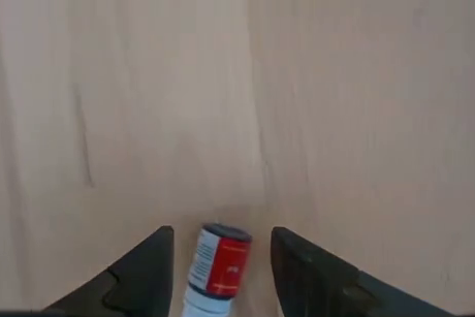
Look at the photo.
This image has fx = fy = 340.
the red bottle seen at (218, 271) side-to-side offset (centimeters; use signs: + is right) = -0.3
